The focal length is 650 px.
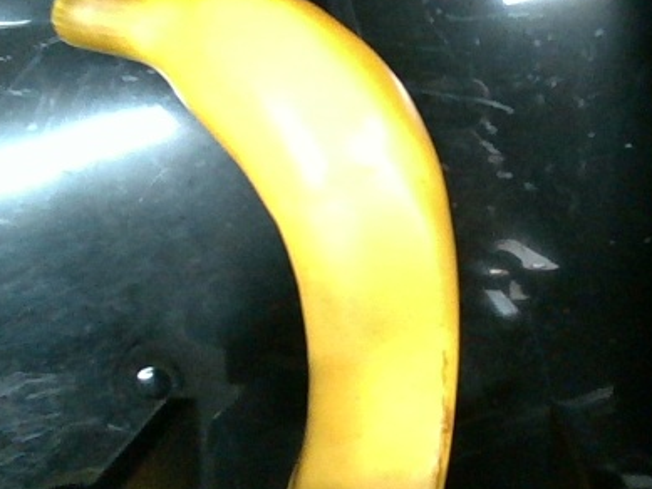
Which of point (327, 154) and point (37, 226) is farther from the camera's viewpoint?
point (37, 226)

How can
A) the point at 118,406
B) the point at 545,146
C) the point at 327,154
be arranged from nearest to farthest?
the point at 327,154, the point at 545,146, the point at 118,406

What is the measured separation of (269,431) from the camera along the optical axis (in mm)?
179

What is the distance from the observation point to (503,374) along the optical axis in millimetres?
169

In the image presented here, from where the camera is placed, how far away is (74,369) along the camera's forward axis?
18.2 centimetres

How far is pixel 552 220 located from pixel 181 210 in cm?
9.3

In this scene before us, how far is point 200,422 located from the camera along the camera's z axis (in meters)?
0.181

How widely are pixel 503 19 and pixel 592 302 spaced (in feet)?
0.247

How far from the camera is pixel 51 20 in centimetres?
16.3

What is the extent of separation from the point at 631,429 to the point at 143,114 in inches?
5.92

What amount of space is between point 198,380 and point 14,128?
0.258ft

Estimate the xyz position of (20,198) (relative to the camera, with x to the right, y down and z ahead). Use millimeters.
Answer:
(-76, -12, 174)

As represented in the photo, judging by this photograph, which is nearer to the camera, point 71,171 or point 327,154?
point 327,154

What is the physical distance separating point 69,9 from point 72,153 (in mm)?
36

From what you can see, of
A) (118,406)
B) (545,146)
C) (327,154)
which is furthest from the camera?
(118,406)

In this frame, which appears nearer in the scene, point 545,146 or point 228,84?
point 228,84

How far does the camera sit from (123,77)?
0.539 ft

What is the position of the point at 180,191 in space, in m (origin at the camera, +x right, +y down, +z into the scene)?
(-0.036, -0.014, 0.168)

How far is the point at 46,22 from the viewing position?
164 millimetres

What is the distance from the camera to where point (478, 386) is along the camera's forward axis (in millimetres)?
170

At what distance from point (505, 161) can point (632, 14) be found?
48 millimetres

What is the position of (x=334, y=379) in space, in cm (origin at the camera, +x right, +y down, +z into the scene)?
(0.2, 2.7, 13.3)

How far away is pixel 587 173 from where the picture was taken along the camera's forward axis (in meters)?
0.155
